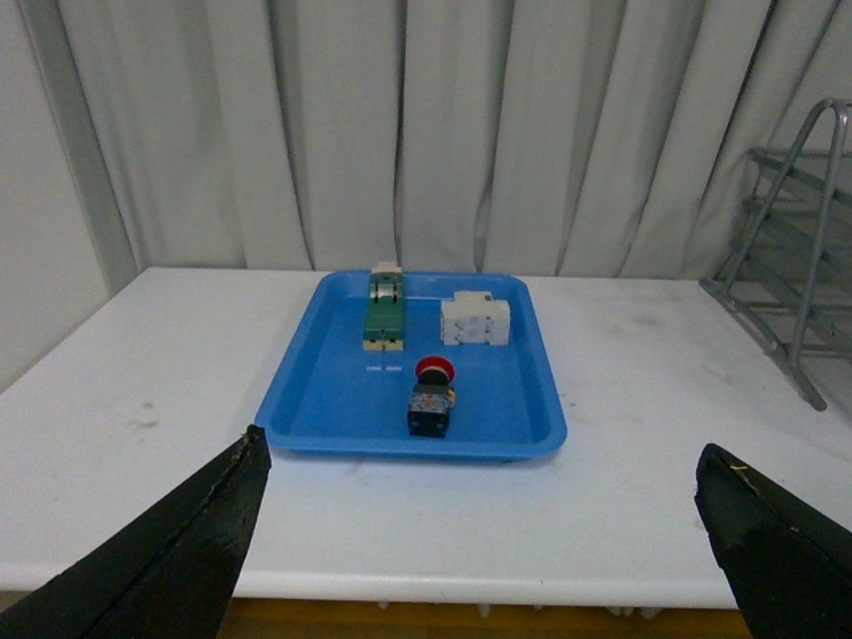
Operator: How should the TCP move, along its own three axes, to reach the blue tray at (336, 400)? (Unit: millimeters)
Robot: Left by 97 millimeters, down by 256 millimeters, forward by 343 millimeters.
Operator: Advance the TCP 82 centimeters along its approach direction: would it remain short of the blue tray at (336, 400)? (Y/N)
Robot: N.
